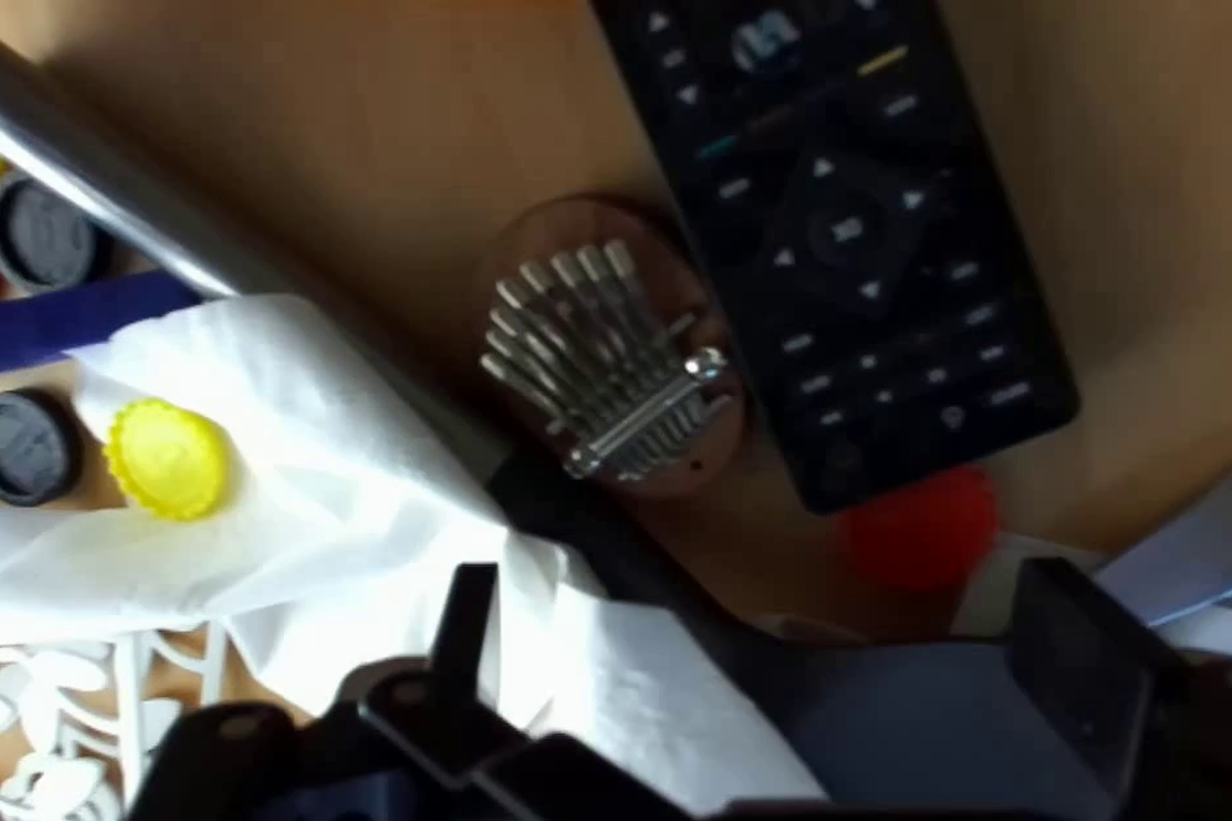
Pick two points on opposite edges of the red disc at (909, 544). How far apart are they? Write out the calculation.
Actual size ≈ 3.2 cm
Edge pixels: (852, 566), (996, 511)
Size in the image = √((996 − 852)² + (566 − 511)²) = 154 px
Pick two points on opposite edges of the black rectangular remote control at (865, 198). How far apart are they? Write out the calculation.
Actual size ≈ 5.4 cm
Edge pixels: (701, 264), (988, 149)
Size in the image = √((988 − 701)² + (264 − 149)²) = 309 px
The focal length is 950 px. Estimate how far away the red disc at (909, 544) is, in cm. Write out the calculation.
Distance from the camera = focal length × actual size / size in the image = 950 × 3.2 / 154 = 19.7 cm
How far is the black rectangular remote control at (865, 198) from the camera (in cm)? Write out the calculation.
Distance from the camera = focal length × actual size / size in the image = 950 × 5.4 / 309 = 16.6 cm
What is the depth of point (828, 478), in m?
0.19
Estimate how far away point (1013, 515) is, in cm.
20.8
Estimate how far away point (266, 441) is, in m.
0.21
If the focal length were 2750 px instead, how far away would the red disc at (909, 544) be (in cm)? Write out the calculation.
Distance from the camera = focal length × actual size / size in the image = 2750 × 3.2 / 154 = 57.1 cm
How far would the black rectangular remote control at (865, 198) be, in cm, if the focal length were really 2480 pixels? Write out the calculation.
Distance from the camera = focal length × actual size / size in the image = 2480 × 5.4 / 309 = 43.3 cm
